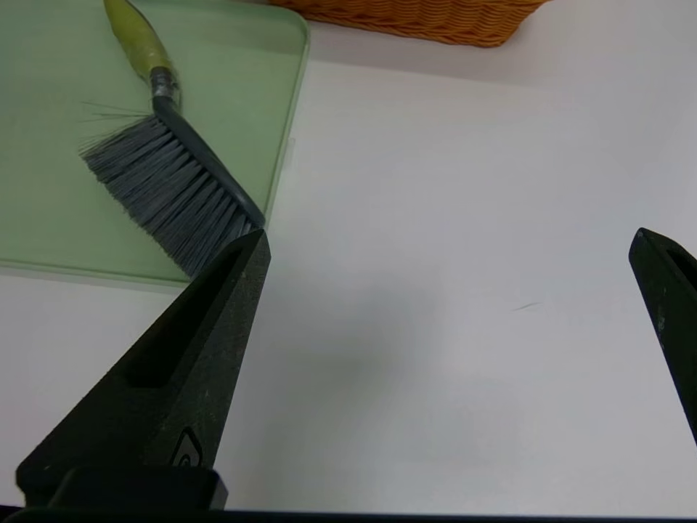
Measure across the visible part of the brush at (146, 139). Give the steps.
Real size ≈ 7.0 cm
Endpoints: (93, 171), (183, 118)
Apparent size = √((183 - 93)² + (171 - 118)²) = 104 px
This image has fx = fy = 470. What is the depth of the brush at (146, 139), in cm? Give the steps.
Depth = focal length · real size / apparent size = 470 · 7.0 / 104 = 31.6 cm
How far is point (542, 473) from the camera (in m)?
0.310
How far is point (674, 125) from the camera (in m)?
0.425
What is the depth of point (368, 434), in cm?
31.1
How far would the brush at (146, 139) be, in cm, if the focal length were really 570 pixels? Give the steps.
Depth = focal length · real size / apparent size = 570 · 7.0 / 104 = 38.4 cm
